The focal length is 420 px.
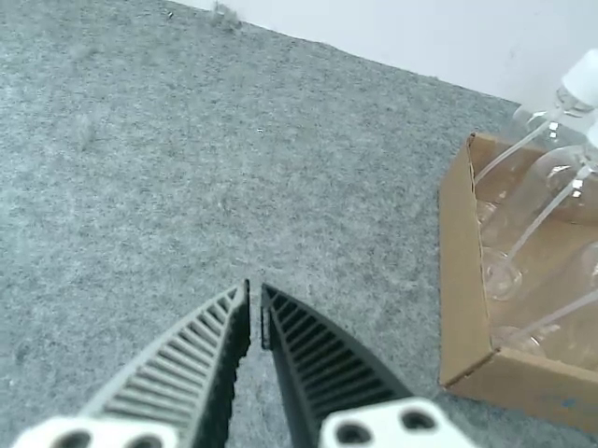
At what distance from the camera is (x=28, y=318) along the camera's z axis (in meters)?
0.29

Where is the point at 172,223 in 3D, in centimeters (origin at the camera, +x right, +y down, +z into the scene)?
(-9.7, 0.1, 34.2)

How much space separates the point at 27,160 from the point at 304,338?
0.34 metres

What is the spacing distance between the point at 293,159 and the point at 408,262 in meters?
0.14

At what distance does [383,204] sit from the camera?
15.45 inches

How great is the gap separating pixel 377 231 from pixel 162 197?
18.8cm

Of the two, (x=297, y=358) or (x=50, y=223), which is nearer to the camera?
(x=297, y=358)

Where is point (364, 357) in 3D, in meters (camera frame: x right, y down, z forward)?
(0.017, 0.032, 0.100)

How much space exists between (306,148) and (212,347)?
1.057 feet

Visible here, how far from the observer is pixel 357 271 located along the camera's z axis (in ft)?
1.16

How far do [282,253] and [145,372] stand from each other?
25.4 centimetres

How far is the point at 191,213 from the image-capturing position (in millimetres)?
350

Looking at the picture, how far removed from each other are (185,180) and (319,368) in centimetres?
29.2

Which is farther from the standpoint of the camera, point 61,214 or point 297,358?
point 61,214

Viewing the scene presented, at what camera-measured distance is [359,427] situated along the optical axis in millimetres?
76

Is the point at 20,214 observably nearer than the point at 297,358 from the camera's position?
No

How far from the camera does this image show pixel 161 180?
361 mm

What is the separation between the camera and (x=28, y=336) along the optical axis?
11.20 inches

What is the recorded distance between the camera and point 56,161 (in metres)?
0.35

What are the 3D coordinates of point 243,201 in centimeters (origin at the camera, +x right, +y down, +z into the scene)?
(-4.2, -1.9, 36.6)

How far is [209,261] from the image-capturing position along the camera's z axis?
0.33 m
